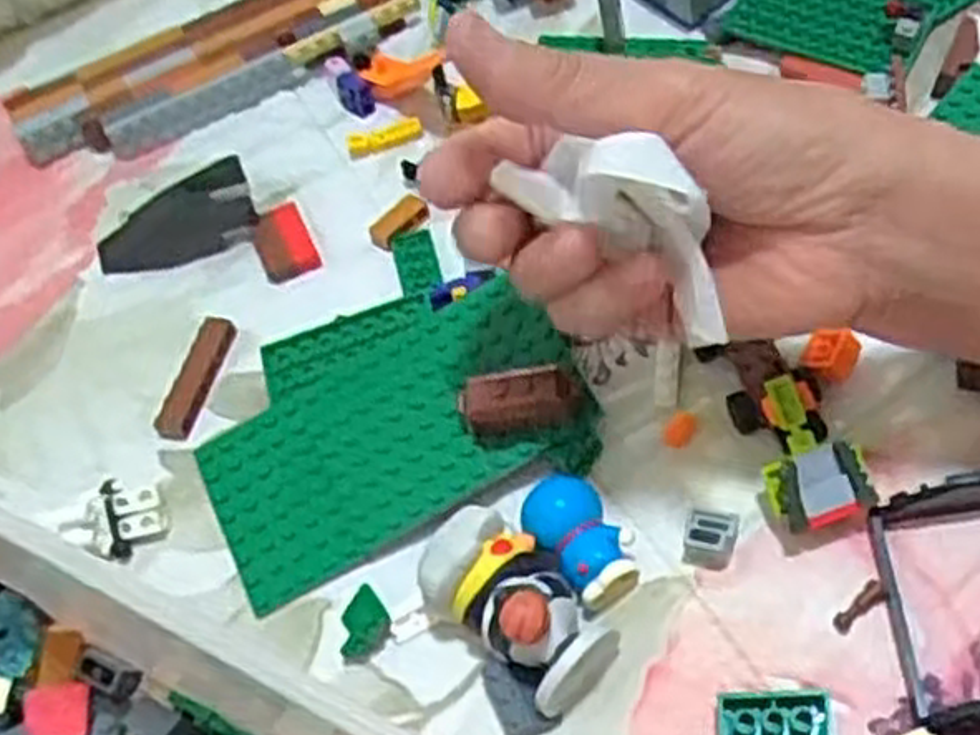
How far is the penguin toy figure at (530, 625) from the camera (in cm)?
34.0
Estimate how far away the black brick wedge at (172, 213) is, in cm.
45.8
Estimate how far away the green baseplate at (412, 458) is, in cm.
39.2
